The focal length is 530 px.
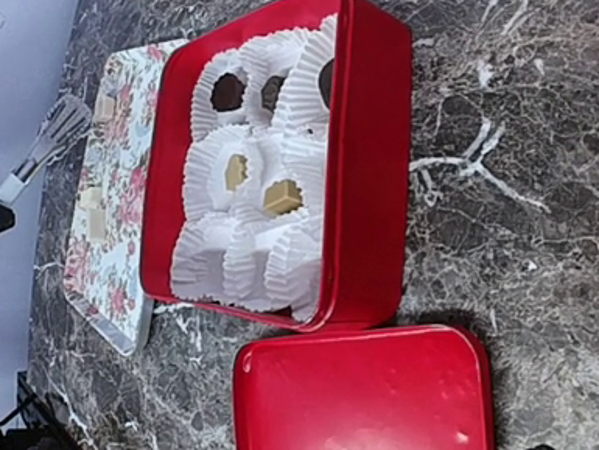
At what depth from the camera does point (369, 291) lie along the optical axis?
0.260 meters

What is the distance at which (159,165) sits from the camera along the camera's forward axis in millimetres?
386

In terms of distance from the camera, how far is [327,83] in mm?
312

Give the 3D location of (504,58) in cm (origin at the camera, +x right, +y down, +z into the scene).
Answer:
(10.4, -8.3, 24.6)

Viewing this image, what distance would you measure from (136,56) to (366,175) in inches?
15.13

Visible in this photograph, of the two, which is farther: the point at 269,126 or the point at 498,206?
the point at 269,126

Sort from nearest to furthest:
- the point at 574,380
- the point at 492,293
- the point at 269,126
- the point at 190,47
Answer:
the point at 574,380
the point at 492,293
the point at 269,126
the point at 190,47

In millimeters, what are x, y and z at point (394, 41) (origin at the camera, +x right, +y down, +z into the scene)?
(52, -100, 276)

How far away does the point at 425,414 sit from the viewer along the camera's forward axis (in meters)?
0.255

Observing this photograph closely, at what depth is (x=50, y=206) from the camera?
72.8 cm

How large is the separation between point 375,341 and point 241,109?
0.637ft

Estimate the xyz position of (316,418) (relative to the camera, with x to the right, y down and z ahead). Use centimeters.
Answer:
(1.1, 11.6, 30.8)

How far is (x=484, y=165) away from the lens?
0.251 metres

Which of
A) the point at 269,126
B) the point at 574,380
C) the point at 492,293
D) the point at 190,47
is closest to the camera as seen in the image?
the point at 574,380

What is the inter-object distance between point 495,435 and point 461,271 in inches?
3.23

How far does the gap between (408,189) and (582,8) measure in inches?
5.19

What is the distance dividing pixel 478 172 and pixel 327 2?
0.418 feet

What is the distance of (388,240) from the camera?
269 mm

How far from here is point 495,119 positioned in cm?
24.9

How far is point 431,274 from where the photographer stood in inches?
10.50

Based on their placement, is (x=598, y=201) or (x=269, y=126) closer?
(x=598, y=201)

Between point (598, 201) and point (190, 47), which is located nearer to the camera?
point (598, 201)

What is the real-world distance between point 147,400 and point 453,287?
327 millimetres
